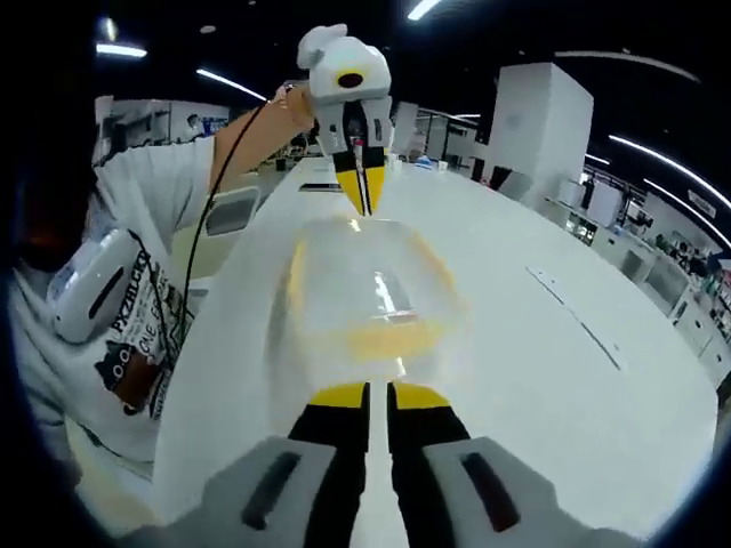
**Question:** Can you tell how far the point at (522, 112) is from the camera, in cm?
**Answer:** Estimated at 209.8 centimetres.

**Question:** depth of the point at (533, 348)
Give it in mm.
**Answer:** It's about 242 millimetres away.

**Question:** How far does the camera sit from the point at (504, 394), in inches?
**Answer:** 7.5 inches from the camera.

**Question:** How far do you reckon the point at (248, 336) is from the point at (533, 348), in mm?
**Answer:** Estimated: 328 millimetres.

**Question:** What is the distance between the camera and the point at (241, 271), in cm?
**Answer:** It's 31.2 centimetres away.

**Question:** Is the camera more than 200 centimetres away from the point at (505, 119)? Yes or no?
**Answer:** Yes

